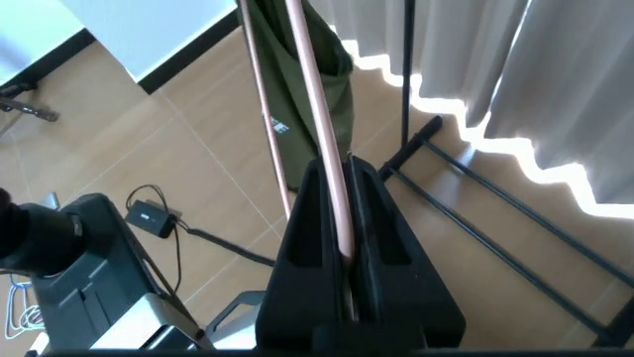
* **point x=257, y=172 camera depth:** 1283 mm
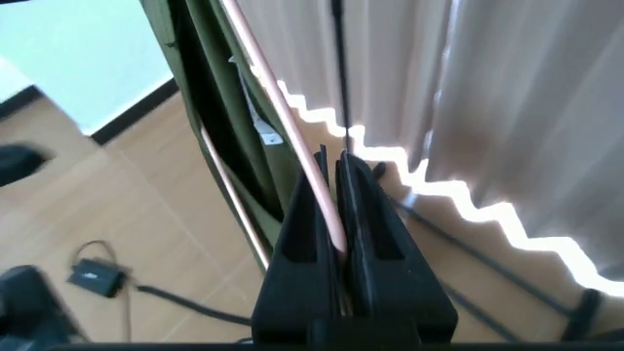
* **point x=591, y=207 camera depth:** 871 mm
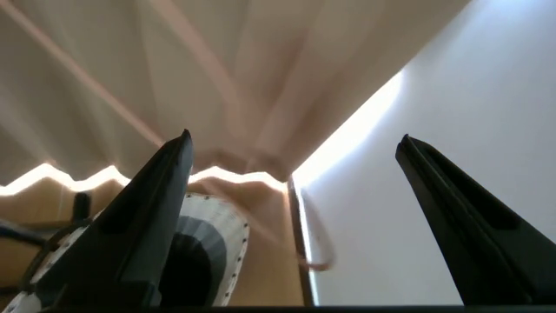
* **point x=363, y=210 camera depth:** 763 mm
